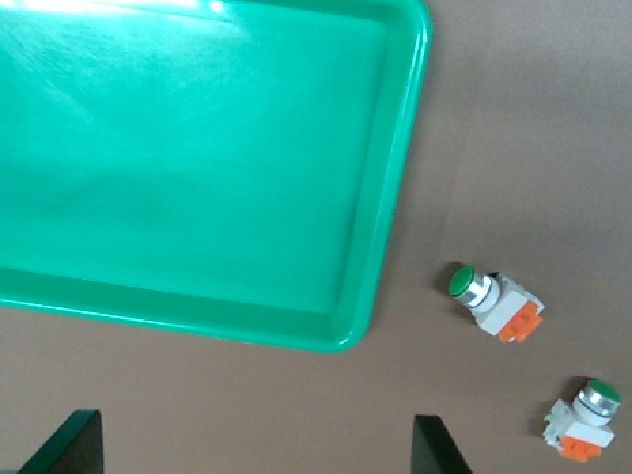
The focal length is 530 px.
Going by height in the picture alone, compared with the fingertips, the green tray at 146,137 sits higher.
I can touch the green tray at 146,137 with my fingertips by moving 9.0 centimetres to the left, 11.9 centimetres up and 20.9 centimetres forward.
